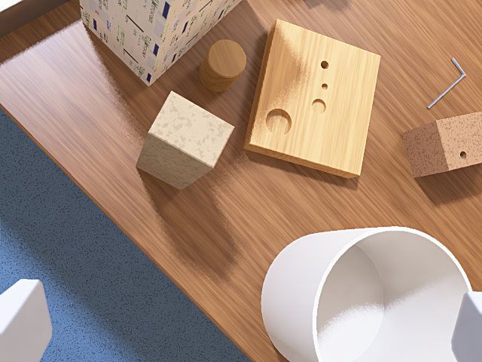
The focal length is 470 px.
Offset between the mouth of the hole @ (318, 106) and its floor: 0.4 cm
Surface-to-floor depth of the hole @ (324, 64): 1.0 cm
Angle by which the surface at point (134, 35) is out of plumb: 0 deg
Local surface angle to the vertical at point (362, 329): 90 deg
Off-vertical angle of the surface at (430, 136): 0 deg
